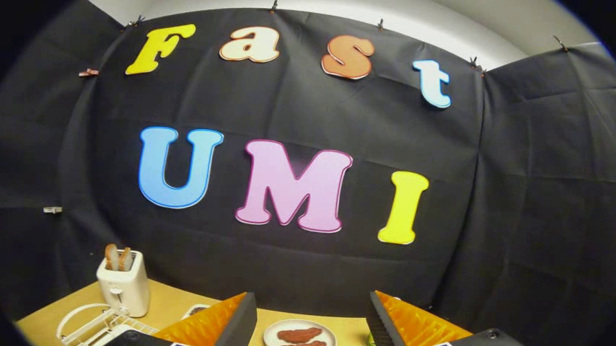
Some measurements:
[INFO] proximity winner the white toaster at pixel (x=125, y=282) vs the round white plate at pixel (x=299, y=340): The white toaster.
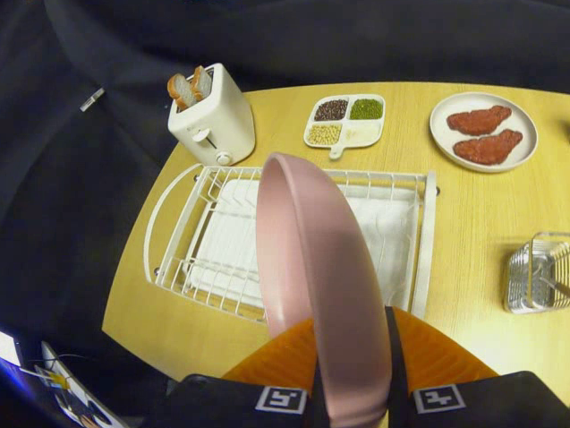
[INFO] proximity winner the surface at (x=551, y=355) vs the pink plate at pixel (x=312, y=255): The pink plate at pixel (x=312, y=255).
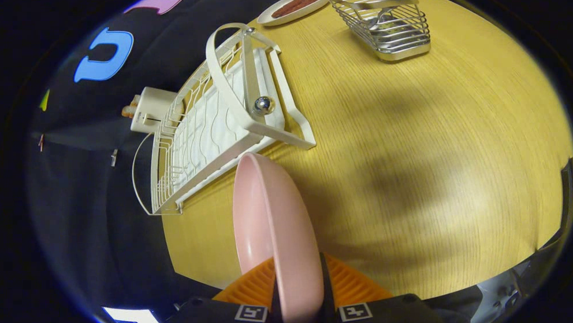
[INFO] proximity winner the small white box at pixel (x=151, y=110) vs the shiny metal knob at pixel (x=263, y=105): The shiny metal knob.
